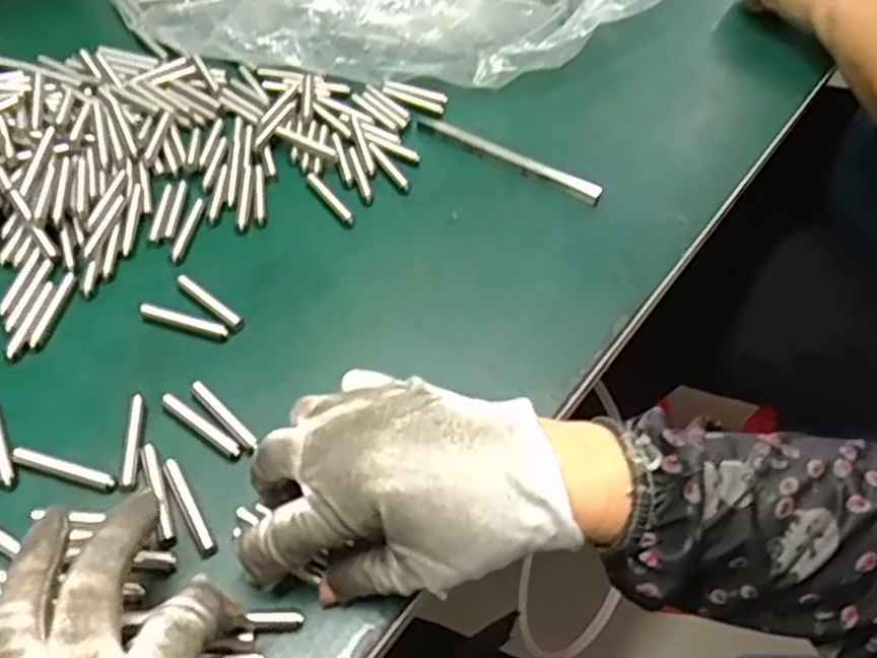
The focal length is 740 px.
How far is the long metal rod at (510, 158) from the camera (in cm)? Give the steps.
Edges: (416, 116), (598, 199)
True span ≈ 13.6 cm
Span in pixels = √((598 − 416)² + (199 − 116)²) = 200 px
Depth = focal length × true span ÷ span in pixels = 740 × 13.6 ÷ 200 = 50.3 cm
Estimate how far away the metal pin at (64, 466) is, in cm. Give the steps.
Edges: (12, 453), (115, 485)
True span ≈ 4.9 cm
Span in pixels = √((115 − 12)² + (485 − 453)²) = 108 px
Depth = focal length × true span ÷ span in pixels = 740 × 4.9 ÷ 108 = 33.6 cm
